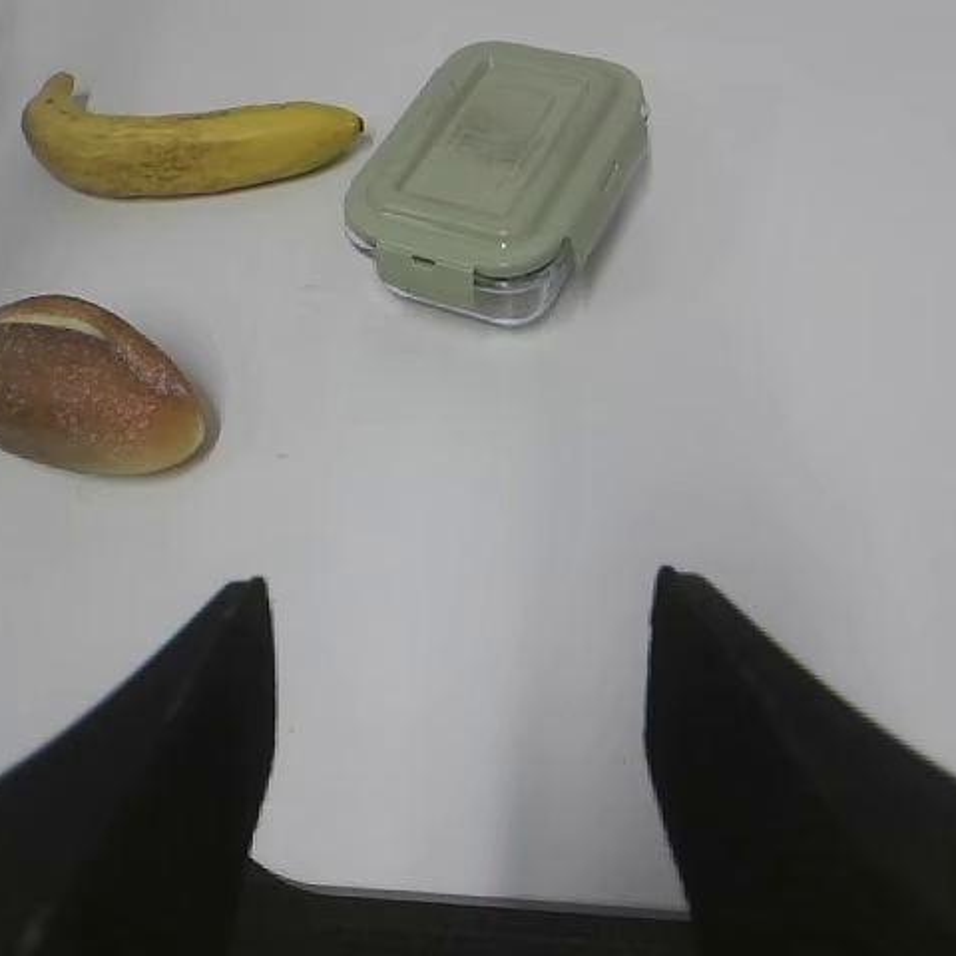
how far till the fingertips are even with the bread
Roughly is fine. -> 26 cm from the fingertips.
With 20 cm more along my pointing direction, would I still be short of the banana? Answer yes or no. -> yes
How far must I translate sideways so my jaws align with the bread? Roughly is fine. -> Roughly 15 cm to the left.
